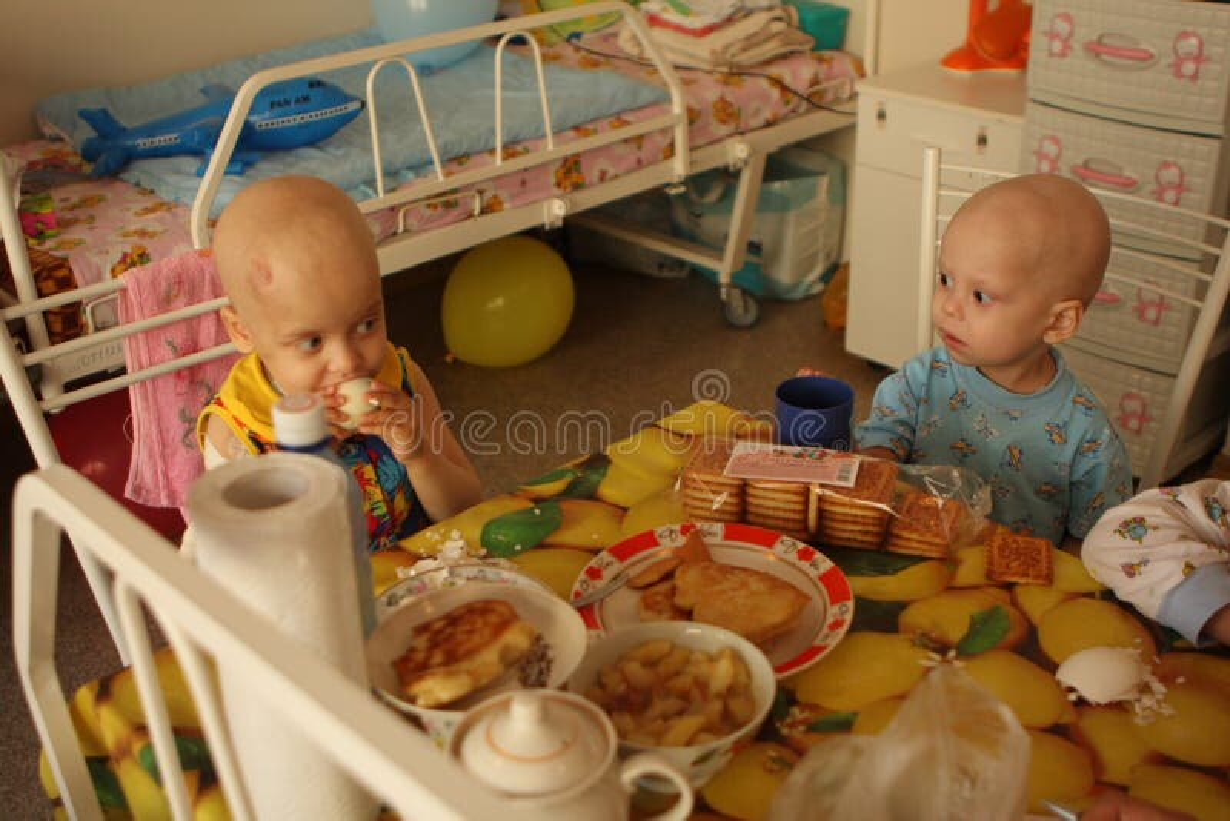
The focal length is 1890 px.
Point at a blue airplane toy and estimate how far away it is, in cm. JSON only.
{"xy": [205, 123], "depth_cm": 290.1}
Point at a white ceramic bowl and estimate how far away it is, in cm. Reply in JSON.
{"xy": [443, 601], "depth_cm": 144.1}
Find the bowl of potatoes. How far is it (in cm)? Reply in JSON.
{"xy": [678, 692], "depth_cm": 138.1}
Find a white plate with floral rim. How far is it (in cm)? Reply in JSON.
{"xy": [741, 554], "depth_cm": 161.0}
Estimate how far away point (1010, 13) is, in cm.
320.0
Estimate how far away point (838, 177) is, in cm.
383.9
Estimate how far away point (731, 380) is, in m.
3.422
